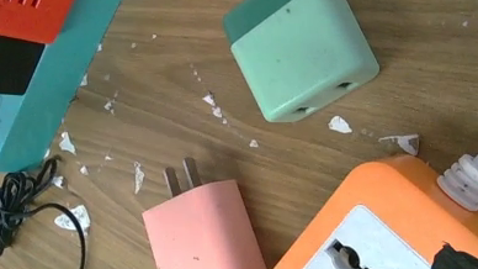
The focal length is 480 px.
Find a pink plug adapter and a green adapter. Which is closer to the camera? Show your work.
Pink plug adapter: pixel (200, 235), depth ≈ 18.5 cm
Green adapter: pixel (302, 51), depth ≈ 16.1 cm
Depths: 16.1 < 18.5
Closer to the camera: green adapter
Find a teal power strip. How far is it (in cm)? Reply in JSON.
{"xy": [9, 130], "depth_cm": 26.9}
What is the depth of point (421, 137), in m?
0.161
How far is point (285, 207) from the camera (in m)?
0.193
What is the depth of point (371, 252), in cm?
14.0
